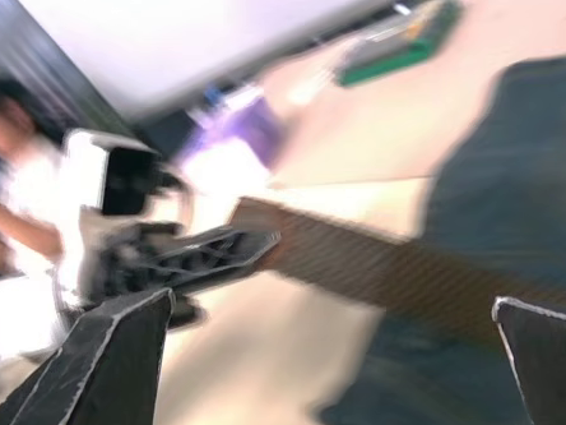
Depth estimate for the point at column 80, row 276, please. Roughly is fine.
Estimated at 28 cm.
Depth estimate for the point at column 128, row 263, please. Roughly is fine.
Estimated at 27 cm.
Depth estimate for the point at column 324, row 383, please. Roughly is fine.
Estimated at 31 cm.
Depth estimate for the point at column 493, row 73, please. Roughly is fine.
Estimated at 44 cm.
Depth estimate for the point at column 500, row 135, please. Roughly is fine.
Estimated at 36 cm.
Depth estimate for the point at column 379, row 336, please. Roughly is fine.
Estimated at 30 cm.
